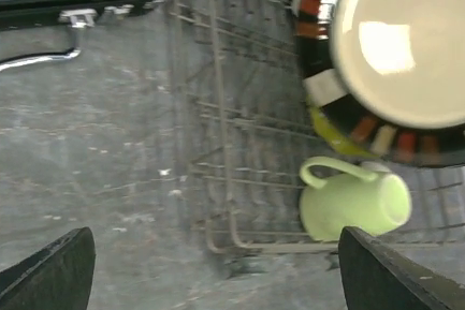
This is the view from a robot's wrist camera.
[request] How far away from the fingertips is the green mug?
1) 56.5 cm 2) 25.5 cm 3) 17.1 cm 4) 37.9 cm
[reply] 4)
[request] In the photo, does the dish rack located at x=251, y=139 appear to the left of the hand?
1) No 2) Yes
[reply] 1)
[request] If we only count the gripper's forward direction, how far is the dish rack from the fingertips?
1) 103.9 cm 2) 56.5 cm 3) 30.7 cm 4) 191.3 cm
[reply] 3)
